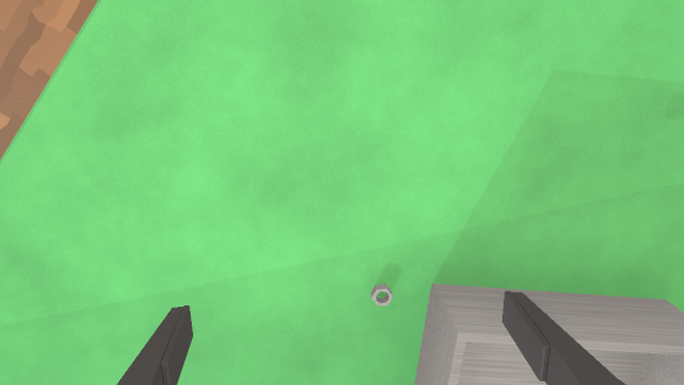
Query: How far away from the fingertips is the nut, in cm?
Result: Approx. 11.7 cm.
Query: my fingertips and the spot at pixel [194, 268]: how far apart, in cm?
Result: Approx. 12.7 cm.
